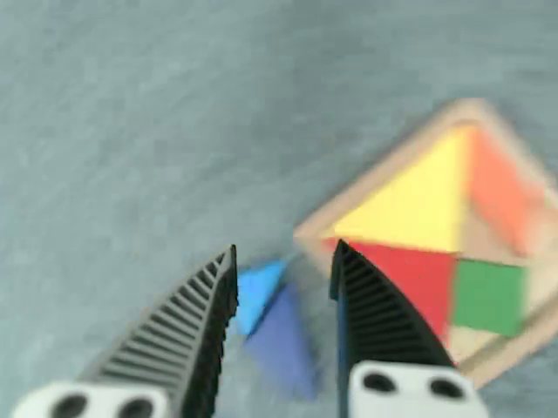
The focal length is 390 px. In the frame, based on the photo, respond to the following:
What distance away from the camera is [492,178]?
199 mm

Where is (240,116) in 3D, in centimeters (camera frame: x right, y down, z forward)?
(-2.1, -5.2, 21.6)

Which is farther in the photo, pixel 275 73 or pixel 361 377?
pixel 275 73

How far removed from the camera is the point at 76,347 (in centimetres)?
22.1

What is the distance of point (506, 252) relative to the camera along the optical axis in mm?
201

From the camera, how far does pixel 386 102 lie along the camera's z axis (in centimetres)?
21.1

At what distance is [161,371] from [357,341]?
0.136 ft

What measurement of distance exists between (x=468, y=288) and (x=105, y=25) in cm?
24.0

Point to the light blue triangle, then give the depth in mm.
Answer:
(257, 286), 205 mm

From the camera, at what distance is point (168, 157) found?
0.715ft

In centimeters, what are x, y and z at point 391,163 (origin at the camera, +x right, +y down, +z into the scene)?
(5.8, -2.4, 20.3)

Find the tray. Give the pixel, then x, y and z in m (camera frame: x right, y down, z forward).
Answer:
(384, 167), at (0.055, -0.022, 0.203)

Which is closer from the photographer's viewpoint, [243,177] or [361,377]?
[361,377]

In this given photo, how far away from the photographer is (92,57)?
22.1 centimetres

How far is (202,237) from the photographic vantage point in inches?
8.54

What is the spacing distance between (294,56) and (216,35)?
0.145 feet

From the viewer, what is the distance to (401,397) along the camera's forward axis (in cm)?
7.0

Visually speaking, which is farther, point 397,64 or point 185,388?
point 397,64

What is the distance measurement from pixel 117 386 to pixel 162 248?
0.493ft
